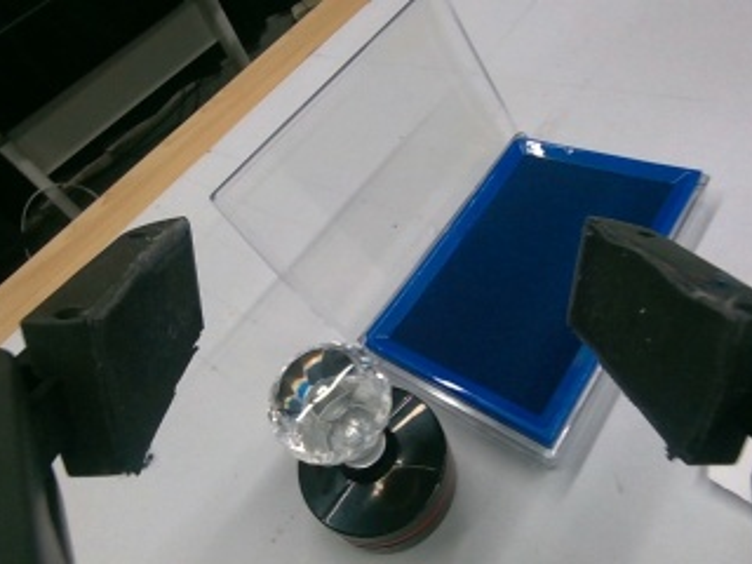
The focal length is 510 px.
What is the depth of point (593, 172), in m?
0.226
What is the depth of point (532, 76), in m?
0.304
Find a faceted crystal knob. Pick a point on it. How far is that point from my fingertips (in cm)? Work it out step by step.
Where the fingertips would meet: at (382, 260), depth ≈ 10.8 cm
Faceted crystal knob: at (330, 395), depth ≈ 13.6 cm
Ahead = object depth − fingertip depth = 13.6 − 10.8 = 2.8 cm
Right of the fingertips ≈ -1.3 cm
Down from the fingertips ≈ 3.5 cm
Distance = √(ahead² + right² + down²) = √(2.8² + (-1.3)² + 3.5²) = 4.7 cm
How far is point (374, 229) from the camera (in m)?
0.263
